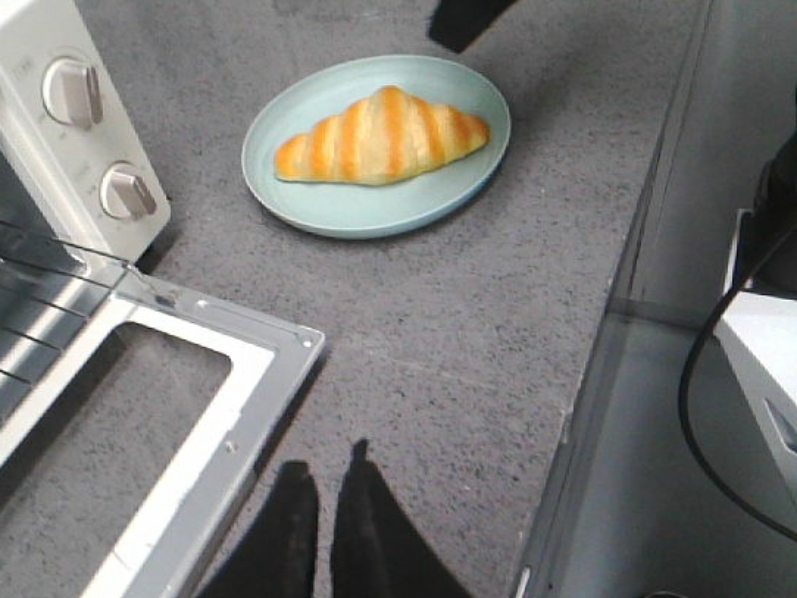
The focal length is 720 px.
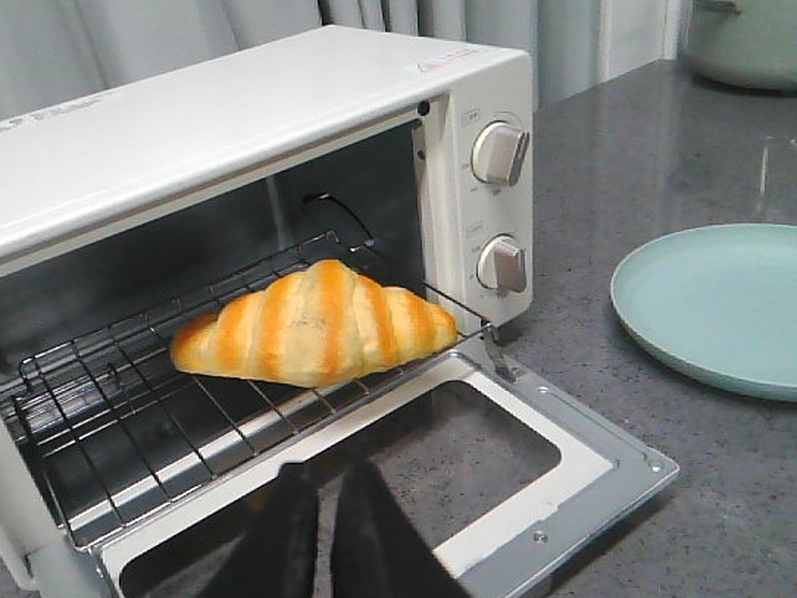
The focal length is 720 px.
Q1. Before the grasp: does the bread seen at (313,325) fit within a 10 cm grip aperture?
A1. yes

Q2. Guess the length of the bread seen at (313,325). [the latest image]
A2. around 13.9 cm

